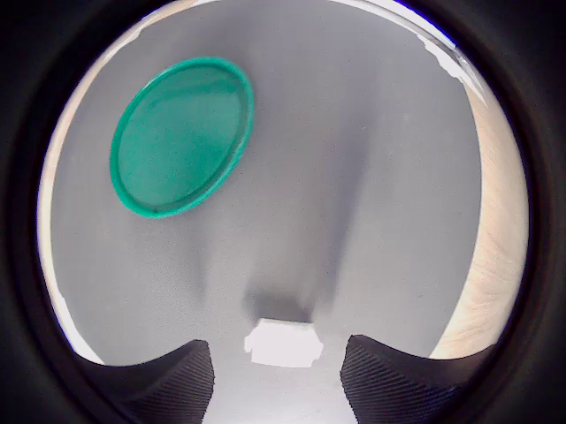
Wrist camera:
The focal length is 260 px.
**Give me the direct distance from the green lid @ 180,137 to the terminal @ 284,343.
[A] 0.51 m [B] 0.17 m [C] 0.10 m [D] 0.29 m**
C

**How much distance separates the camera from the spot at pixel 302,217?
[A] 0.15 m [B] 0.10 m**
B

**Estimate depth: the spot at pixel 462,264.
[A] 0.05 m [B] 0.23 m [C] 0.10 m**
C

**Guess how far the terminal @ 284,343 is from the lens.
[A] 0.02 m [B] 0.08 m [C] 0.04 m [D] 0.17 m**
B

